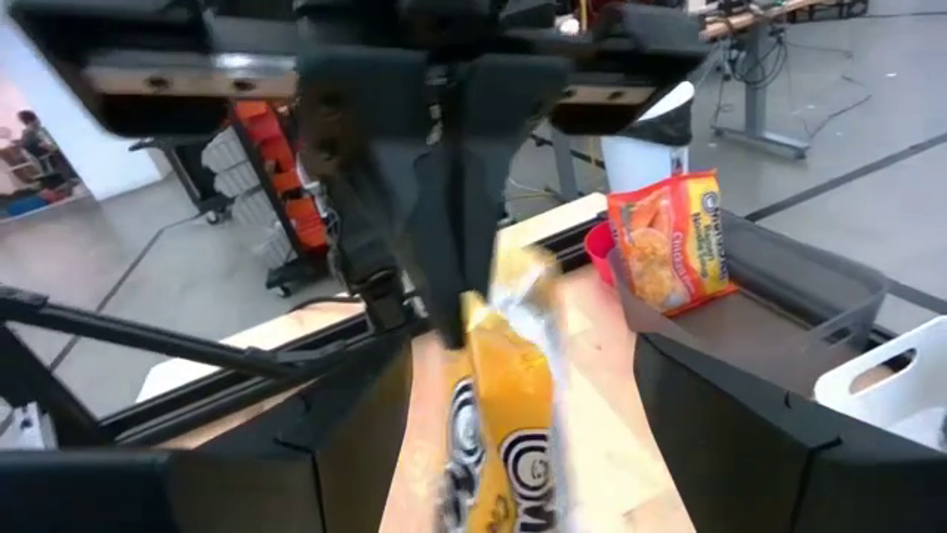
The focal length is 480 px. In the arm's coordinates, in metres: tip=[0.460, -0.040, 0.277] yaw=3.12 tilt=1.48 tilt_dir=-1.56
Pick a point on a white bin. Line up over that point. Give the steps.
White bin: at (903, 404)
Where the gripper would land: (524, 360)
Gap right in the picture ~ 0.227 m
Gap up in the picture ~ 0.166 m, ignoring height (the point only appears below the landing spot because of the viewpoint)
Picture right, in the arm's axes = (cos(yaw), sin(yaw)) = (cos(3.12), sin(3.12)) = (-1.000, 0.022)
Picture up, in the arm's axes = (-sin(yaw), cos(yaw)) = (-0.022, -1.000)
Move = gap right * picture right + gap up * picture up = 0.227 * (-1.000, 0.022) + 0.166 * (-0.022, -1.000) = (-0.231, -0.161) m
New position = tip + move = (0.460, -0.040) + (-0.231, -0.161) = (0.229, -0.201) m
Distance to move = sqrt((-0.231)**2 + (-0.161)**2) = 0.282 m
Already lined up (within 0.02 m)? 0.282 >= 0.02, so no
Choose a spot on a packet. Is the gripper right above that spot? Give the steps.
Packet: at (662, 215)
Where the gripper would land: (524, 360)
Gap right in the picture ~ 0.134 m
Gap up in the picture ~ 0.345 m
Picture right, in the arm's axes = (cos(yaw), sin(yaw)) = (cos(3.12), sin(3.12)) = (-1.000, 0.022)
Picture up, in the arm's axes = (-sin(yaw), cos(yaw)) = (-0.022, -1.000)
Move = gap right * picture right + gap up * picture up = 0.134 * (-1.000, 0.022) + 0.345 * (-0.022, -1.000) = (-0.142, -0.342) m
New position = tip + move = (0.460, -0.040) + (-0.142, -0.342) = (0.318, -0.382) m
Distance to move = sqrt((-0.142)**2 + (-0.342)**2) = 0.370 m
Lined up (within 0.02 m)? 0.370 >= 0.02, so no
